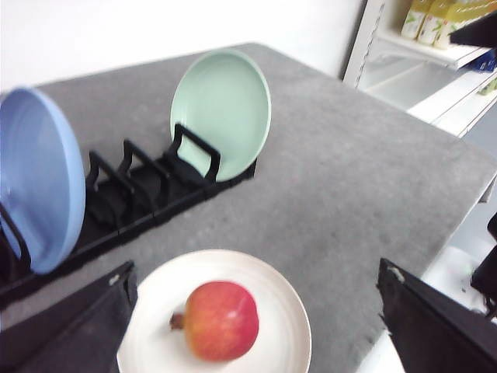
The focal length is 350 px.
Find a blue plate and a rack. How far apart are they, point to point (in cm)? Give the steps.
Blue plate: pixel (42, 174), depth: about 42.5 cm
Rack: pixel (114, 223), depth: about 47.2 cm
Gap in the image plane: about 9.2 cm
Depth gap = 47.2 - 42.5 = 4.7 cm
Distance = sqrt(gap in the image plane^2 + depth gap^2) = sqrt(9.2^2 + 4.7^2) = 10.3 cm
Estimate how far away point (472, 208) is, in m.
0.654
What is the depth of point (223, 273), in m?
0.453
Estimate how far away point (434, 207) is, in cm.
63.9
